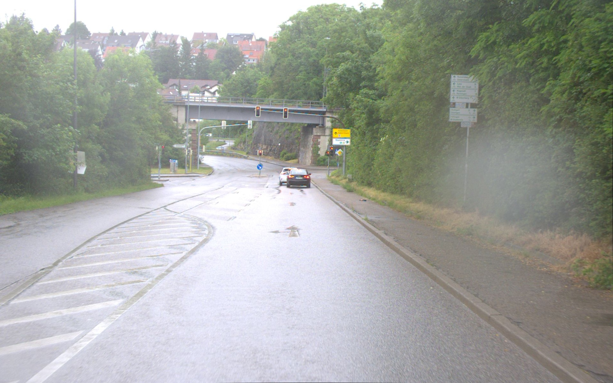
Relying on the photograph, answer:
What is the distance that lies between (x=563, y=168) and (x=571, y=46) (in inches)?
85.3

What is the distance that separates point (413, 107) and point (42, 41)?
57.5 ft

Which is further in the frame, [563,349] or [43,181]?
[43,181]

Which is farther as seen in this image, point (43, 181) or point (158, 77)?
point (158, 77)

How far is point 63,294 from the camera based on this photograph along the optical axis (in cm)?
1330

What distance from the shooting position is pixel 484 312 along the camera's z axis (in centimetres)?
1133

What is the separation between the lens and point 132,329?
34.3 ft

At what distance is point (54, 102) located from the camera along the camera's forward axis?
45.9 meters

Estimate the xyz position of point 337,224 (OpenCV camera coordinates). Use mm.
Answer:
(884, 996, 29552)

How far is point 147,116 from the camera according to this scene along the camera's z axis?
69.5 m

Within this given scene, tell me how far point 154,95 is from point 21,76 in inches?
880

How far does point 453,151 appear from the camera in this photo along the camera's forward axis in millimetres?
34922

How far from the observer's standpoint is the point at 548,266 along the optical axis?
59.6 feet

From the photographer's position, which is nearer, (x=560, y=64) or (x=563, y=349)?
(x=563, y=349)

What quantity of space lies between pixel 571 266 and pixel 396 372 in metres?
9.62

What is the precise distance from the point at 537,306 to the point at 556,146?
7.93 meters

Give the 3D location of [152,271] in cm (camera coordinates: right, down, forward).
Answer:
(-224, 123, 1611)

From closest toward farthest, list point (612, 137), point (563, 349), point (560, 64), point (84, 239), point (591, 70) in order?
point (563, 349) < point (612, 137) < point (591, 70) < point (560, 64) < point (84, 239)

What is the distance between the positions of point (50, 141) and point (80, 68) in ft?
30.4

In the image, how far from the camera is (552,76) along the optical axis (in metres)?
20.4

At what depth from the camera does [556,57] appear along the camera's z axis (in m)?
19.8

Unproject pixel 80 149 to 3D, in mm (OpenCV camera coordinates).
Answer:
(-10493, -1776, 51253)

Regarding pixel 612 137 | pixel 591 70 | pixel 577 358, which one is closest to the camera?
pixel 577 358
